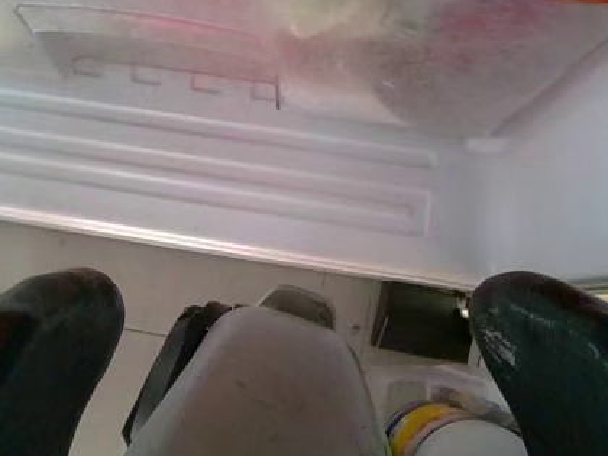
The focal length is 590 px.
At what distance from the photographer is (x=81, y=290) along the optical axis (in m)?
0.089

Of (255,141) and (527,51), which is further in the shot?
(255,141)

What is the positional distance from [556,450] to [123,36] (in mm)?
386

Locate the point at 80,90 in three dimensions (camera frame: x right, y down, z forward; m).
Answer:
(-0.186, -0.115, 0.476)

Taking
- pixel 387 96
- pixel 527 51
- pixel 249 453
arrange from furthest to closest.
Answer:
pixel 387 96
pixel 527 51
pixel 249 453

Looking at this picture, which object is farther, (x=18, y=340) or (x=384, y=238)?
(x=384, y=238)

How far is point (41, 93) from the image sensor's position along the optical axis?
47.7cm

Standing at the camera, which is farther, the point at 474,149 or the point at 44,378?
the point at 474,149

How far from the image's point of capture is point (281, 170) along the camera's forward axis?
48.4 centimetres

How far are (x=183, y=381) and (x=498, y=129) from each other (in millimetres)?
390

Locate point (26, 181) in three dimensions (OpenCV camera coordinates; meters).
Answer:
(-0.232, -0.039, 0.475)

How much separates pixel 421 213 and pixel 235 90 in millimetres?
181

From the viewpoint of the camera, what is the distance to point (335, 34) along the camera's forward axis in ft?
1.132

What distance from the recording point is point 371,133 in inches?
19.27

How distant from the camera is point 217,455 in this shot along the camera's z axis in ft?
0.343

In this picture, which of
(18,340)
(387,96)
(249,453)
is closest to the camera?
(18,340)

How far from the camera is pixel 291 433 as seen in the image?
0.120 meters

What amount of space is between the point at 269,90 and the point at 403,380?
11.86 inches

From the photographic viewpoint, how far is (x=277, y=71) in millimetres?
422

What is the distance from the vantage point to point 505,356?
97 millimetres

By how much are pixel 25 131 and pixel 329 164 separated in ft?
0.841

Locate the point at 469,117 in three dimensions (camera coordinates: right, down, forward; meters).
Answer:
(0.122, -0.082, 0.449)
